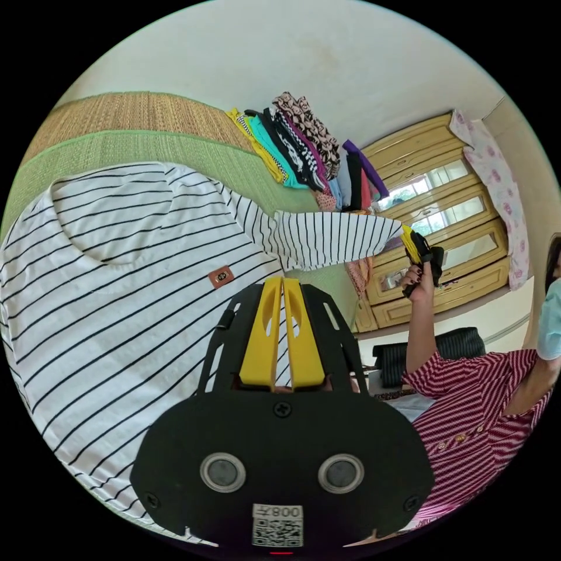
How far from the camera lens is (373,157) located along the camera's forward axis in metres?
1.13

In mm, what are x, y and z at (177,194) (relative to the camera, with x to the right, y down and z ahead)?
(-171, -148, 207)

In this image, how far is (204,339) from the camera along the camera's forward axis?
196 mm

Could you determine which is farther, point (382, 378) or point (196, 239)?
point (382, 378)

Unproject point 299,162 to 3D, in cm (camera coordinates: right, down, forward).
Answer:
(4.9, -40.2, 44.6)

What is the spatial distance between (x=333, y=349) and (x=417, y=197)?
175.1 cm

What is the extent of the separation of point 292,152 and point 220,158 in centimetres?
25.2

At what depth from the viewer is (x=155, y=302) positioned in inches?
6.34

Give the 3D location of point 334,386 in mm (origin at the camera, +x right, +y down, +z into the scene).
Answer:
(20, 41, 58)

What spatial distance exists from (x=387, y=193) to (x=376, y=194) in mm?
86

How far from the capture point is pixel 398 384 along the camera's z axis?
78.1cm

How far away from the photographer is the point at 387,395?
0.76 meters

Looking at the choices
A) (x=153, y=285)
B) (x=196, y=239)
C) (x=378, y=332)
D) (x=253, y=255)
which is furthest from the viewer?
(x=378, y=332)

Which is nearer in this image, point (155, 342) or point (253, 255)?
point (155, 342)

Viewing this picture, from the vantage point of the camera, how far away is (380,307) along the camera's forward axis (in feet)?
5.28

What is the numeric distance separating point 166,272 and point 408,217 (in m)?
1.75

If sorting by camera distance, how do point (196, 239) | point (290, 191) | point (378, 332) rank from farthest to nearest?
point (378, 332), point (290, 191), point (196, 239)

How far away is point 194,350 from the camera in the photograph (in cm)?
18.0

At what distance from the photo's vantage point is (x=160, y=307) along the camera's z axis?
16.4 cm

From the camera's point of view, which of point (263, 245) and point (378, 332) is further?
point (378, 332)

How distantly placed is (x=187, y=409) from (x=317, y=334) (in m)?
0.07

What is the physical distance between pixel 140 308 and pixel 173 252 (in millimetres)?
88

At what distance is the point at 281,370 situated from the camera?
10.77 inches
